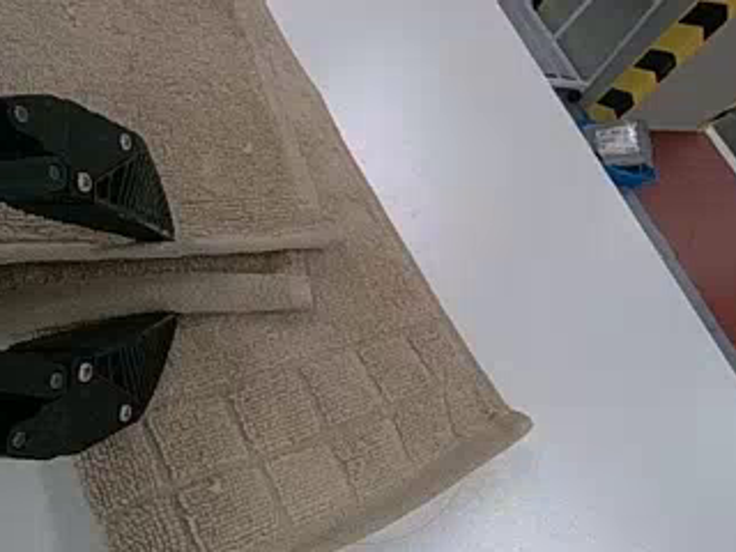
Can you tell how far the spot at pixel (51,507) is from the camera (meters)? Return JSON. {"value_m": 0.158}
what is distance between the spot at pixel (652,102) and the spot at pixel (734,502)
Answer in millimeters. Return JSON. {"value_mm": 2195}
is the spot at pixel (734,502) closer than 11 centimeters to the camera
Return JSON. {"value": false}
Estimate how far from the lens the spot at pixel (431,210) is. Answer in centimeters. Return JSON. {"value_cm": 29.6}
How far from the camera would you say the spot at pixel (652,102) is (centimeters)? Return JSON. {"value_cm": 207.4}
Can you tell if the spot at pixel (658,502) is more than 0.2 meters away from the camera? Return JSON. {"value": true}
